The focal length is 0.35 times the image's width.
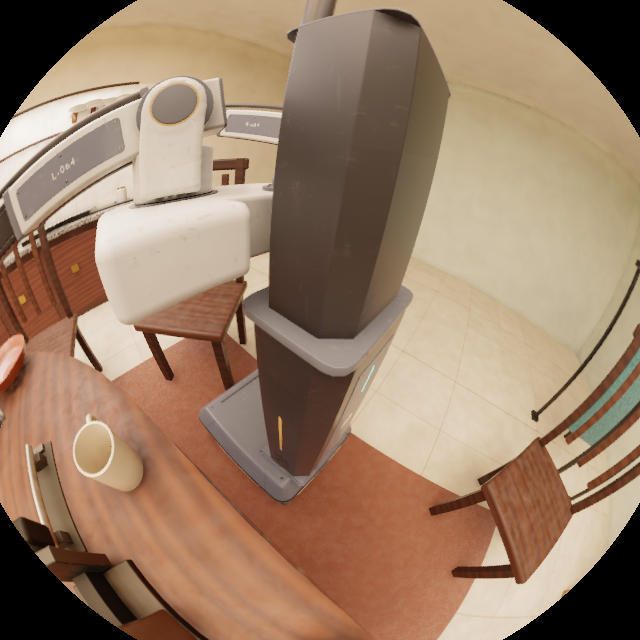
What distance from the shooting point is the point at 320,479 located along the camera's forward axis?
861 millimetres

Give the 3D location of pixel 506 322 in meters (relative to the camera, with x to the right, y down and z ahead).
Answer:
(2.680, 0.036, 2.403)

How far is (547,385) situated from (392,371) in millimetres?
2080

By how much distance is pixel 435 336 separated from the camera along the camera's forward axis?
1.892 m

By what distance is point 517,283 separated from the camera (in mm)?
2631

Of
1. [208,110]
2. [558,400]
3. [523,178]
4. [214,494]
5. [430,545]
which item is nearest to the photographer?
[208,110]

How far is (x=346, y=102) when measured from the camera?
0.120 meters

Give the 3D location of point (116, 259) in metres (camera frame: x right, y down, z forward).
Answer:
(-0.158, -0.047, 0.116)

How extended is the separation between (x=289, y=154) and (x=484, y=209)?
12.736 feet

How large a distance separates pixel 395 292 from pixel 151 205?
1.274 feet

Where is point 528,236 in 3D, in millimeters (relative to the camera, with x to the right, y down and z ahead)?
(3274, -1311, 2209)

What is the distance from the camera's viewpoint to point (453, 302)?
2533 millimetres

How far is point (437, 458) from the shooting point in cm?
97.6

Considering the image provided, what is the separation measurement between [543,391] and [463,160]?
342.7 centimetres

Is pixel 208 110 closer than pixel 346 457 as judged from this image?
Yes

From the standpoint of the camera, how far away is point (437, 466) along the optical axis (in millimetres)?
936

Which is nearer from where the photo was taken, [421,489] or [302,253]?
[302,253]

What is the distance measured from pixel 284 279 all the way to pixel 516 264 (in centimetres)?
404.8

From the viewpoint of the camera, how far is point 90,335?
121.3cm

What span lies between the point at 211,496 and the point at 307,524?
799 millimetres

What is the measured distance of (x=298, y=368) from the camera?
28.0cm

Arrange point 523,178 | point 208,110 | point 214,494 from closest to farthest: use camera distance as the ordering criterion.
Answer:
point 208,110, point 214,494, point 523,178

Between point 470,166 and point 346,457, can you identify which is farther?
point 470,166
